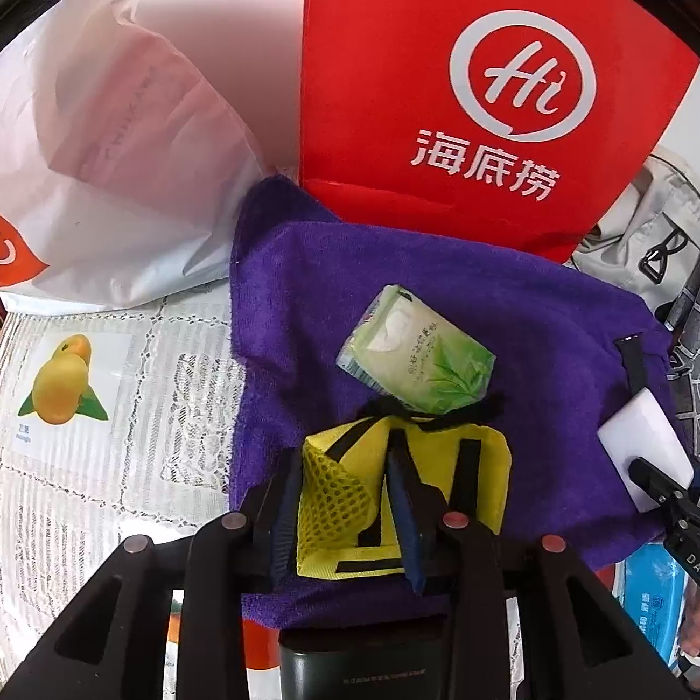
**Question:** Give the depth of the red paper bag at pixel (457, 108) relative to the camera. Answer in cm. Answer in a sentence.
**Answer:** The camera sees the red paper bag at pixel (457, 108) at a depth of 12.4 centimetres.

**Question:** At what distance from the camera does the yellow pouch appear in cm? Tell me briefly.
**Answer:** The yellow pouch sits 13.8 centimetres from the camera.

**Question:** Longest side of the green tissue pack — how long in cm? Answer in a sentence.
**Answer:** End to end, the green tissue pack spans about 8.0 centimetres.

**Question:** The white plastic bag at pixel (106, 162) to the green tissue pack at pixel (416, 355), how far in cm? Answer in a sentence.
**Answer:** The distance separating the white plastic bag at pixel (106, 162) and the green tissue pack is roughly 17.2 centimetres.

